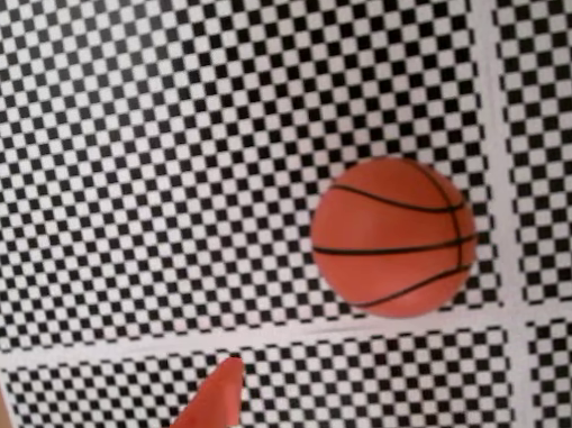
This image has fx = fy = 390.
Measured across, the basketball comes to 5.8 centimeters.
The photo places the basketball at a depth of 13.0 centimeters.
